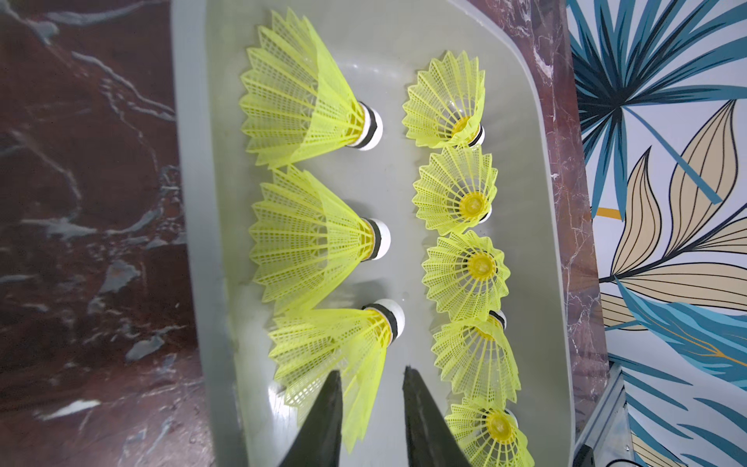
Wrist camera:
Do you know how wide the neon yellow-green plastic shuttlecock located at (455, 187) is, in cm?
5.8 cm
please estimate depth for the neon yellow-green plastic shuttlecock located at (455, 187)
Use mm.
212 mm
